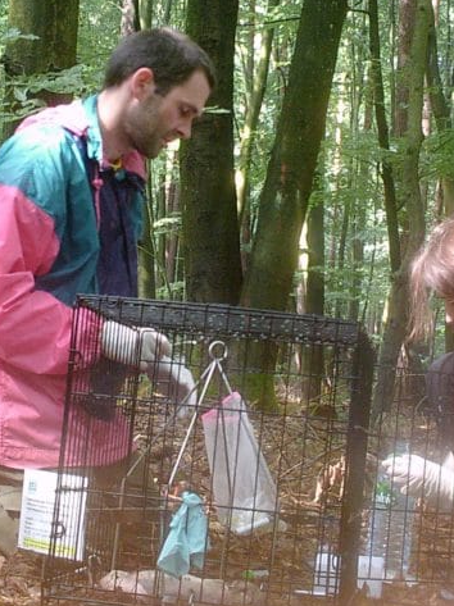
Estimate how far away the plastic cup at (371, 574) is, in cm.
331.2
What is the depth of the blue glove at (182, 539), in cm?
296.1
